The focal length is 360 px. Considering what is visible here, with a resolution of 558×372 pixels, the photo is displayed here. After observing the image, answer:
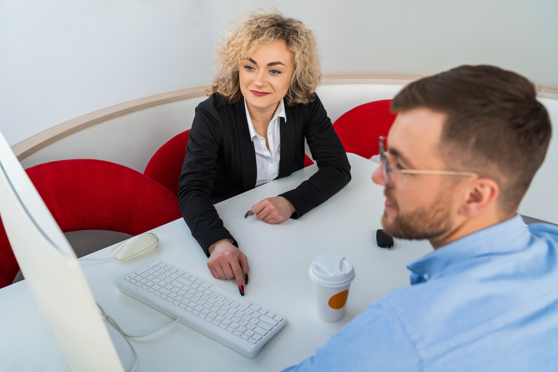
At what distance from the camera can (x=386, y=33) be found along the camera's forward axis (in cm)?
259

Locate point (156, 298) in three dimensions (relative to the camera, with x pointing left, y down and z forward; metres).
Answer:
(0.29, 0.26, 0.85)

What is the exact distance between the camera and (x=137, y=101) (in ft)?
6.38

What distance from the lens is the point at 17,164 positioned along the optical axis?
1.77ft

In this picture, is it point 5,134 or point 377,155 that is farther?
point 377,155

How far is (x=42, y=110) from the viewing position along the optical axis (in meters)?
1.64

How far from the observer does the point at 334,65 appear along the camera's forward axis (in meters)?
2.73

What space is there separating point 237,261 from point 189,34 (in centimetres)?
176

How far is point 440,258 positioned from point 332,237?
48cm

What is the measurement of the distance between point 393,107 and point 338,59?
217cm

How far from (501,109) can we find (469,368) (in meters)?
0.39

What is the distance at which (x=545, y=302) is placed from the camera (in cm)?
53

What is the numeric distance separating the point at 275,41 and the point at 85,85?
3.34 ft

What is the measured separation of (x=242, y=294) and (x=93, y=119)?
128 centimetres

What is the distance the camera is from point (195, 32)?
224cm

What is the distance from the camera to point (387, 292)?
0.88 metres

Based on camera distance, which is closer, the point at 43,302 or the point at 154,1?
the point at 43,302

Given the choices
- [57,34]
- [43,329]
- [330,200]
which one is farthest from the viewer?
[57,34]

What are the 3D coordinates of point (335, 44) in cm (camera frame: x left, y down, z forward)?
(-42, -105, 267)

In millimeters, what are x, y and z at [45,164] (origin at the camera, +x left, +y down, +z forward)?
(863, -78, 1331)

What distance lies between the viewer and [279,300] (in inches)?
33.8

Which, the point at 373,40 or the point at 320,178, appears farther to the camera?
the point at 373,40

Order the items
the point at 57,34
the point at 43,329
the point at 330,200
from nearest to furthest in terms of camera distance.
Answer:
the point at 43,329 → the point at 330,200 → the point at 57,34
